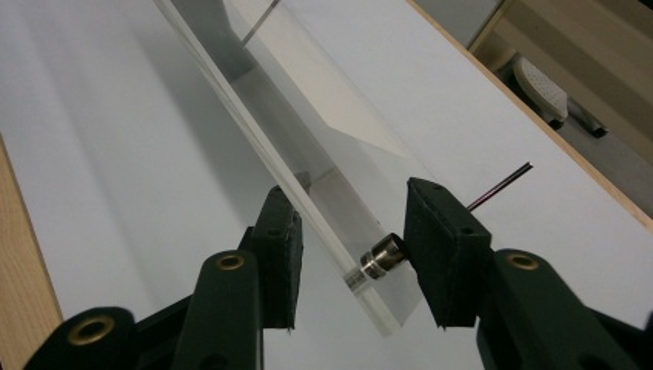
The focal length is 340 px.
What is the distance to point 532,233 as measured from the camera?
305 mm

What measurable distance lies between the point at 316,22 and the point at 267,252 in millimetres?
375

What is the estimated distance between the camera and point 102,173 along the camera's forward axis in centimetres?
21.0

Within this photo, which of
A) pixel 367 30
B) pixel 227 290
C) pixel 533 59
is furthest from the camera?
pixel 533 59

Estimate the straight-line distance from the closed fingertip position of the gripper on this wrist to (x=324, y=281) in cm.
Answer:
11.9

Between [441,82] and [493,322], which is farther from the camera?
[441,82]

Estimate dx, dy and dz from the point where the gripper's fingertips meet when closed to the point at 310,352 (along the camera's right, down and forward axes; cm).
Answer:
(-1.8, 8.9, 7.9)

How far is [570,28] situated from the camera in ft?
3.820

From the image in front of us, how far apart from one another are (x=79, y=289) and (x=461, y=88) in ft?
1.363

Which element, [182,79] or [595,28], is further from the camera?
[595,28]

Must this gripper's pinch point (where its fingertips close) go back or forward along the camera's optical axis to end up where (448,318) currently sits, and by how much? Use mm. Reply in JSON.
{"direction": "back", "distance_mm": 35}

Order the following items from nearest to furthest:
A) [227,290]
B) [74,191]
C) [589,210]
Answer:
[227,290]
[74,191]
[589,210]

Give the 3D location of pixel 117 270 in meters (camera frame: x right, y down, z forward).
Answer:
(-0.115, 0.047, 0.183)

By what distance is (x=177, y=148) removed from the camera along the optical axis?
0.778 ft

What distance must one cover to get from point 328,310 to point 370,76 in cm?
25.3

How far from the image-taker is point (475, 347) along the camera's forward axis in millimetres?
224

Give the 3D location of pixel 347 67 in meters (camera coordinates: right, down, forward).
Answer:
(0.023, -0.126, 0.359)

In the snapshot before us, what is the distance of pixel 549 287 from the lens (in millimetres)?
60

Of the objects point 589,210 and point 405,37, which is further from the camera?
point 405,37

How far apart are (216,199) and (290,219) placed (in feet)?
0.514

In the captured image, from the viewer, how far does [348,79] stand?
347mm

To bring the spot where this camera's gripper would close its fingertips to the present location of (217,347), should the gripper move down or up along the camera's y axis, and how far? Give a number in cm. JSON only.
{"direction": "down", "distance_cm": 1.7}

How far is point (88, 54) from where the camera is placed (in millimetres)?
258

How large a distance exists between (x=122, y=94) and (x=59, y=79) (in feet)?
0.136

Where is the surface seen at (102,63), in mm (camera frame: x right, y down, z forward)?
(-173, -93, 257)

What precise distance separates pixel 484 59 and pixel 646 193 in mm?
1026

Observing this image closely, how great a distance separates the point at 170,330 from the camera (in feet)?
0.209
